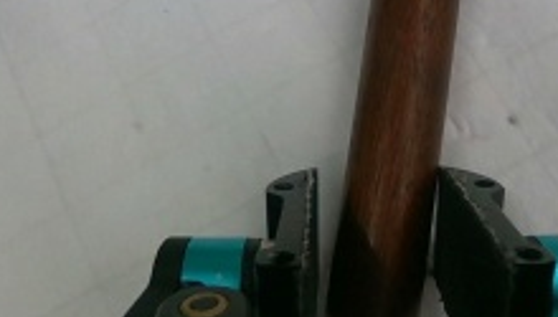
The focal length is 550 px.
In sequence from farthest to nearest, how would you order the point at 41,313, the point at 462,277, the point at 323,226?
the point at 41,313, the point at 323,226, the point at 462,277

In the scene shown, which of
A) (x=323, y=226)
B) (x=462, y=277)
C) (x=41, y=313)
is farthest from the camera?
(x=41, y=313)

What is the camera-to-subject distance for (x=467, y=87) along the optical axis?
0.114 m

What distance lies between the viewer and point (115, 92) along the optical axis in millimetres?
134

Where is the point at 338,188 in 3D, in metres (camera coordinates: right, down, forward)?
(0.013, 0.007, 0.116)

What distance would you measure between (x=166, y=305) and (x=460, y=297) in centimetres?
4.3

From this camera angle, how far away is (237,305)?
6.3cm

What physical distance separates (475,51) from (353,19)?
27 mm

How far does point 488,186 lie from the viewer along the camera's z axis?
0.284 feet

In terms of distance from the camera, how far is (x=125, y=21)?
0.452ft

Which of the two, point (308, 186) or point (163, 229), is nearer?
point (308, 186)

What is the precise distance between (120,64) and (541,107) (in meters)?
0.095

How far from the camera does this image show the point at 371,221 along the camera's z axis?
0.089m

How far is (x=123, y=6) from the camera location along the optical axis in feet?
0.455

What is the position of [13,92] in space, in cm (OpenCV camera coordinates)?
(-6.4, -1.6, 14.1)

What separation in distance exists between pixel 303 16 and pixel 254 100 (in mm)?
22

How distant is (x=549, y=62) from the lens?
0.111 metres

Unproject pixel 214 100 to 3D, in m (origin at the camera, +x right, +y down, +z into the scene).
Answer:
(-0.014, -0.013, 0.127)

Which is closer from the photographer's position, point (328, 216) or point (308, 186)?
point (308, 186)

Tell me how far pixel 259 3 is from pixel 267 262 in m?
0.079

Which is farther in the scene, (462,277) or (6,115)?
(6,115)

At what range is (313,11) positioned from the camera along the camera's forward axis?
0.414ft
